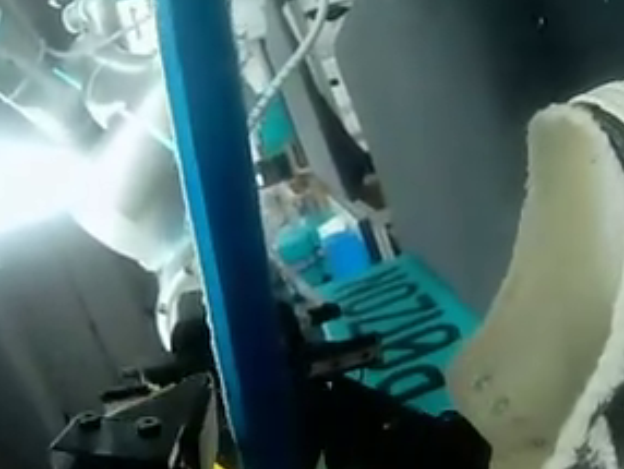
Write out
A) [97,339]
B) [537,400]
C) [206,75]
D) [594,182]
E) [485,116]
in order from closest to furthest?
[206,75] < [594,182] < [537,400] < [485,116] < [97,339]

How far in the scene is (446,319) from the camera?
475 mm

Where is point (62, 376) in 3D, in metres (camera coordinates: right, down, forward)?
(-1.929, 1.136, 3.117)

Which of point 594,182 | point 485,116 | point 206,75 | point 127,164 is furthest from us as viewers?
point 127,164

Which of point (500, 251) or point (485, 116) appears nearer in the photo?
point (485, 116)

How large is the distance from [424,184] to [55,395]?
3327 mm

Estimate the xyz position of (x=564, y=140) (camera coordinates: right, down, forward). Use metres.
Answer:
(0.087, -0.031, 0.139)

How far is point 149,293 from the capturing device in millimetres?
5482

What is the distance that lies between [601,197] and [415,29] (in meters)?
0.265

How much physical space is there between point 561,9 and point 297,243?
6.077 feet

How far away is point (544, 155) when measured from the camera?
6.02 inches

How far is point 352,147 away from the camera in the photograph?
127.7 cm

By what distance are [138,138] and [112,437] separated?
286 millimetres

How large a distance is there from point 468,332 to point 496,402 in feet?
0.860

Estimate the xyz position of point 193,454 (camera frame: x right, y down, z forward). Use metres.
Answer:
(-0.025, 0.048, 0.090)

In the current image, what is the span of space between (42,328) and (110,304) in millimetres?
1306

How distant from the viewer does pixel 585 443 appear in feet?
0.379

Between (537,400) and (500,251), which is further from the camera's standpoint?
(500,251)

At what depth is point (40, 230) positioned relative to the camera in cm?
338.9

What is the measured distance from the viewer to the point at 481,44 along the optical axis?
0.255 meters

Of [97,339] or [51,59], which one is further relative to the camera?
[97,339]

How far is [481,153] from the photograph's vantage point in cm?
32.1

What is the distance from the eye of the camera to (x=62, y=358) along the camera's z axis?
10.452 ft
